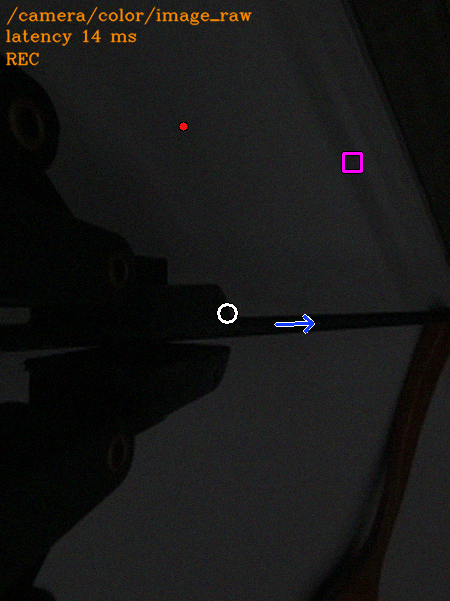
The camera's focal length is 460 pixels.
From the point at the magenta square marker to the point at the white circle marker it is 3.8 inches.
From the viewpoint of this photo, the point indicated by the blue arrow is 5.0 inches away.
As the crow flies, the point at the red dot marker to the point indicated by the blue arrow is 2.7 inches.
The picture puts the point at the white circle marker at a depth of 4.0 inches.
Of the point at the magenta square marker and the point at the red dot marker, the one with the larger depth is the point at the magenta square marker.
